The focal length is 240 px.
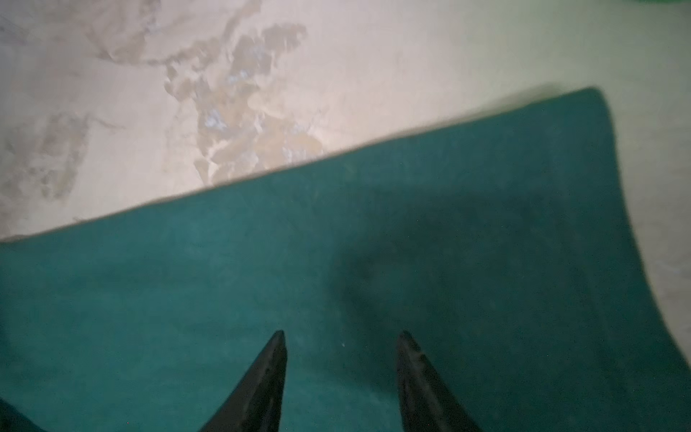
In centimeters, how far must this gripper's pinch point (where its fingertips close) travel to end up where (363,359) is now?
3.3

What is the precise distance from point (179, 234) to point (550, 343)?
210mm

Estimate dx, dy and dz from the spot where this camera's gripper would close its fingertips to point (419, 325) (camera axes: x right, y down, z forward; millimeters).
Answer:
(38, -1, 21)

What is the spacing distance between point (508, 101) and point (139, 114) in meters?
0.269

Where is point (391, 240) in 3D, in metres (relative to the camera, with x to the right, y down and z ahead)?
(0.026, 0.013, 0.126)

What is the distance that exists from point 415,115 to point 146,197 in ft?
0.654

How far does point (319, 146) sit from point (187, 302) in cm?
12.2

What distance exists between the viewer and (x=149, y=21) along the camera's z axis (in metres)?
0.224

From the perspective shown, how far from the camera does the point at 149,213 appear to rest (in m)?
0.175

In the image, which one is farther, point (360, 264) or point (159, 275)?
point (159, 275)

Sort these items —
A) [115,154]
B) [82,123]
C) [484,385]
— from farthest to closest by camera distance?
[82,123], [115,154], [484,385]

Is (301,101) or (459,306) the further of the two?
(301,101)

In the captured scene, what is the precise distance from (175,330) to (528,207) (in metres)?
0.204

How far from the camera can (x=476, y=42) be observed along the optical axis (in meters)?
0.134

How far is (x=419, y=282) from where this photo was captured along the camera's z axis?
119 millimetres

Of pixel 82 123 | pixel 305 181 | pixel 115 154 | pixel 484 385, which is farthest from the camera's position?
pixel 82 123

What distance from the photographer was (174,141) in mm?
187

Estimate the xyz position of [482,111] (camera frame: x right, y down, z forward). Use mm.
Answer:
(73, -49, 126)

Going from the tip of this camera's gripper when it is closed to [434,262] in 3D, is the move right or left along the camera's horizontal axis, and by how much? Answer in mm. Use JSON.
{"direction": "right", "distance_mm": 46}

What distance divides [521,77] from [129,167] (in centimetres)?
27.5

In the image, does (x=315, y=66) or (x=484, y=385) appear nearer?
(x=484, y=385)

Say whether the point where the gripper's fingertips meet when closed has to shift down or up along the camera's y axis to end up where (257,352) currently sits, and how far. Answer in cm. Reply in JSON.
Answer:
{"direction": "down", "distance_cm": 2.2}

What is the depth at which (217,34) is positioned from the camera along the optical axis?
0.195 m

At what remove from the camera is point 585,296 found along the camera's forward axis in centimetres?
10.0

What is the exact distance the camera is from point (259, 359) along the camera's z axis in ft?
0.254

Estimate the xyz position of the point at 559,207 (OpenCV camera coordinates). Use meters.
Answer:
(0.097, -0.002, 0.108)

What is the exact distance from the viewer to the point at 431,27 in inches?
5.62
